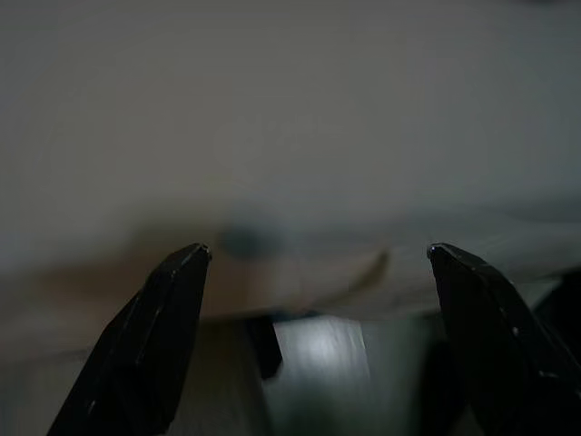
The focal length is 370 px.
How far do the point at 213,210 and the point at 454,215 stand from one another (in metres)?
0.088

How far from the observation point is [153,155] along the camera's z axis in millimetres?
131

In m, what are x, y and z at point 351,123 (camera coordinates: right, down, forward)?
(0.022, -0.034, 0.140)

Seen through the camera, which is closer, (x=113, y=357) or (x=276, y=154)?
(x=113, y=357)

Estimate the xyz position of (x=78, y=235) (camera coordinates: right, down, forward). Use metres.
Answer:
(-0.072, 0.007, 0.124)

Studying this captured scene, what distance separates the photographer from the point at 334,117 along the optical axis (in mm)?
140

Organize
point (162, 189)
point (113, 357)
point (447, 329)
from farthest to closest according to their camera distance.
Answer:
point (162, 189), point (447, 329), point (113, 357)

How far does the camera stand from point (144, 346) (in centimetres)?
6.8

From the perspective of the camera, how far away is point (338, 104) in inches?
5.58

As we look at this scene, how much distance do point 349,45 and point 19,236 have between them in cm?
13.7

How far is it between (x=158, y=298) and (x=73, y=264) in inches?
2.57

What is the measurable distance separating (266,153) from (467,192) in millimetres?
76

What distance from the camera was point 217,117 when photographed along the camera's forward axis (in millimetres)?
137

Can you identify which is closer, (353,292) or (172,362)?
(172,362)

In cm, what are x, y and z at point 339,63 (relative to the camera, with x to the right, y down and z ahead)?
(1.8, -6.0, 14.6)

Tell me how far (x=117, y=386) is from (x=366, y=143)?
110 millimetres

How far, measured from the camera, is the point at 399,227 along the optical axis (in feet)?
0.448

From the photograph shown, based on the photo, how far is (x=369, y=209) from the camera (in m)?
0.135

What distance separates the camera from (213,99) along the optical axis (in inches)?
5.45

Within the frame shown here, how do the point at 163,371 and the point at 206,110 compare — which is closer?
the point at 163,371

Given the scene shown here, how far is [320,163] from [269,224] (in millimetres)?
29

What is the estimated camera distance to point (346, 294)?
0.153 meters

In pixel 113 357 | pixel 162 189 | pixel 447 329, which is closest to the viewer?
pixel 113 357
